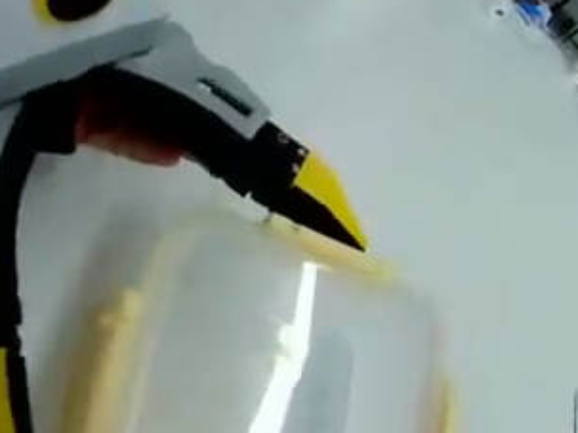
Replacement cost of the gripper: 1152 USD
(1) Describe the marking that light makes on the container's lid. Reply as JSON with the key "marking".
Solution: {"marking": "bright white streak of glare"}
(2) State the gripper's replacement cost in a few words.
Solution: 1152 USD
(3) i need the depth for the spot at [117, 172]
Measure in millimetres. Number only.
Solution: 222
(4) Checking: how far is the box at pixel [271, 391] from my camera right now in millimetres? Number only.
Solution: 200
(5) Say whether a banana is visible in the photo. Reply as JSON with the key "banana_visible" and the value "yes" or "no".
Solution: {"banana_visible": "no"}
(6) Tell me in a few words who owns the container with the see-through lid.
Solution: Can't tell from the photo.
(7) need distance the spot at [199, 199] to the box at pixel [271, 391]
Measure in millimetres. Number only.
Solution: 120
